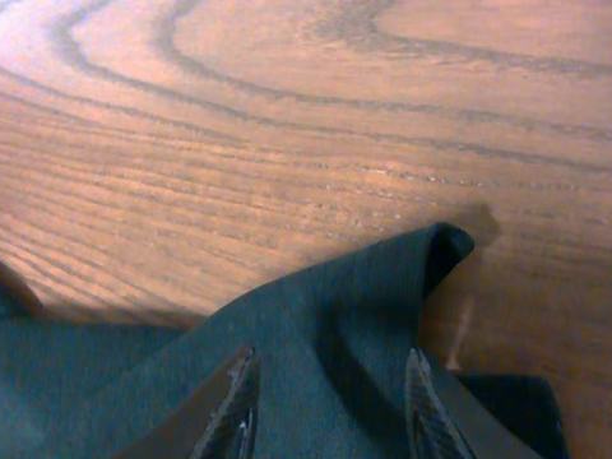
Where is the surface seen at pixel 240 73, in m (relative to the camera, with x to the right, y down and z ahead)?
(-0.028, -0.067, 0.180)

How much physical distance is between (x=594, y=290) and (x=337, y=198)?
0.08m

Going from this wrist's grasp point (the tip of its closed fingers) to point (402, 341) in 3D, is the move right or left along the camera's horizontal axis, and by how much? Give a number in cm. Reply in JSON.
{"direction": "right", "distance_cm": 2.1}

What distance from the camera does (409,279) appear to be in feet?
0.38

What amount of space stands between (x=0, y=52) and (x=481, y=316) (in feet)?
1.11

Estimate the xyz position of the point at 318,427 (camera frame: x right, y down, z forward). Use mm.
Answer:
(4, 57, 118)

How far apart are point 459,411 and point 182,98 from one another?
175 mm

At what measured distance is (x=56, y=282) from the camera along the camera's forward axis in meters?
0.20

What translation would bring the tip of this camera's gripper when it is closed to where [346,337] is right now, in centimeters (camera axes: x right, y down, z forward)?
(0.6, -0.2, 2.8)

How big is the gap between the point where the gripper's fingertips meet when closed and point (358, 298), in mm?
33

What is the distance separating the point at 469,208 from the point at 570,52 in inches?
2.22

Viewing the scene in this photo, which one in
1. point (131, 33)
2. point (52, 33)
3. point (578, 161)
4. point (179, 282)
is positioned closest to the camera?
point (578, 161)

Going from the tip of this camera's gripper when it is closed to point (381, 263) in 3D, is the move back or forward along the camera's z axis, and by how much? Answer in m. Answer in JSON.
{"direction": "forward", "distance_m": 0.028}

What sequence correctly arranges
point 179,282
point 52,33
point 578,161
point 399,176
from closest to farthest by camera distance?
1. point 578,161
2. point 399,176
3. point 179,282
4. point 52,33

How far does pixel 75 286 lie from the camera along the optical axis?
18.9 cm

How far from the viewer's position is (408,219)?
0.13m

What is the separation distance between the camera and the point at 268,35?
17.8cm

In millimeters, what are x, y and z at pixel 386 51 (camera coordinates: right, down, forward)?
(30, -65, 149)

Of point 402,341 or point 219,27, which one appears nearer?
point 402,341

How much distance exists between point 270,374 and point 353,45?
122 millimetres

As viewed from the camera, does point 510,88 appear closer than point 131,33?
Yes

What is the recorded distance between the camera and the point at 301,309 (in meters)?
0.13

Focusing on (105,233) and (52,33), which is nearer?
(105,233)

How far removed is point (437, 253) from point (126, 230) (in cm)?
13.3

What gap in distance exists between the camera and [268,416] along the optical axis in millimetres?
125

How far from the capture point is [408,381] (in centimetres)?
9.2

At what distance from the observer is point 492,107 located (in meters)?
0.12
